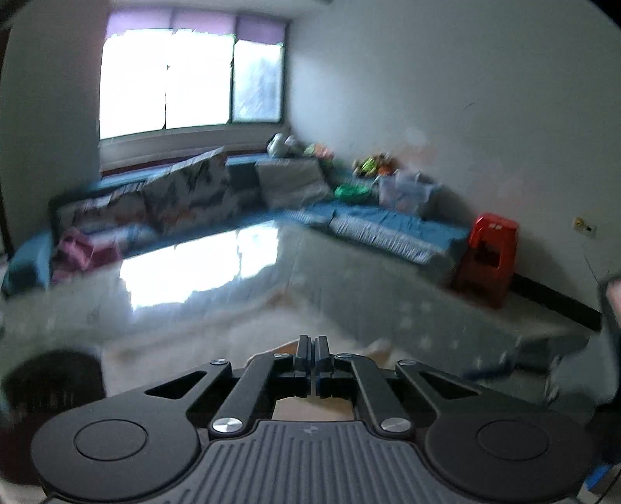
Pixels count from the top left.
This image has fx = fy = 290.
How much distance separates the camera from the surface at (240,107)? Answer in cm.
About 264.3 cm
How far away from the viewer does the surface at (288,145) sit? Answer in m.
About 2.318 m
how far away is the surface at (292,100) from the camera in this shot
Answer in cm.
About 281.1 cm
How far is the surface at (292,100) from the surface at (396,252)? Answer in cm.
About 229.1 cm
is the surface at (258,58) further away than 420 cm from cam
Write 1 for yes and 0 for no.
0
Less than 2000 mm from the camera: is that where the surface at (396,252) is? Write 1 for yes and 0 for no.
1
